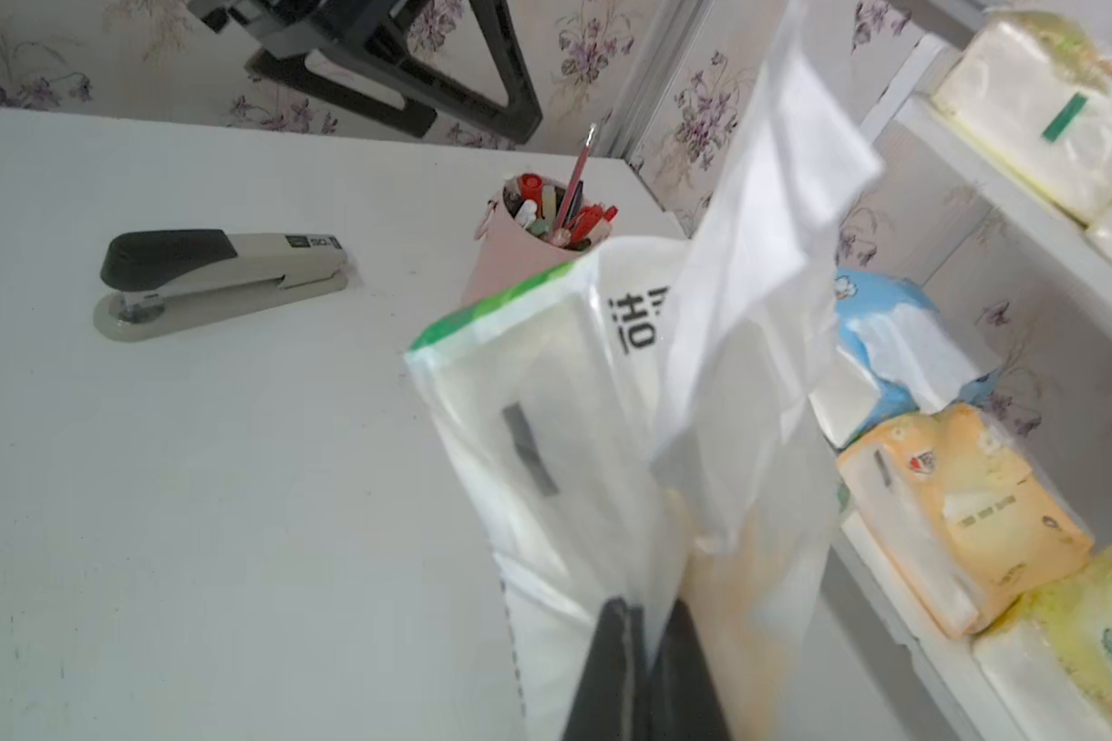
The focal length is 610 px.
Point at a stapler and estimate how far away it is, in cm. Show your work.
Location: (185, 276)
Edges: (215, 228), (222, 318)
Size in the image = sqrt((222 - 215)^2 + (318 - 228)^2) = 90 px
Physical size ≈ 6.0 cm
Distance = focal length * physical size / size in the image = 610 * 6.0 / 90 = 40.7 cm
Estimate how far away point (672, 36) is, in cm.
81.3
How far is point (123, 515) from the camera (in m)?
0.322
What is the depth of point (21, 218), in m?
0.412
